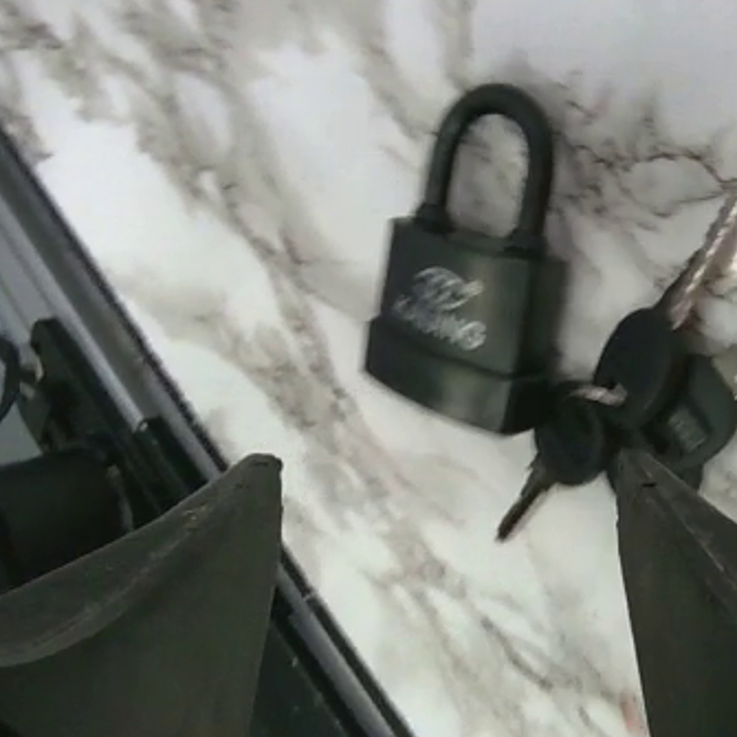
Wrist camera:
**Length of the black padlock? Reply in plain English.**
The overall length of the black padlock works out to 8.9 centimeters.

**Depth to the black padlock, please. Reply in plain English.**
The camera sees the black padlock at a depth of 22.6 centimeters.

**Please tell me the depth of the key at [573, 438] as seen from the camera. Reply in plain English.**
The range from the camera to the key at [573, 438] is 23.3 centimeters.

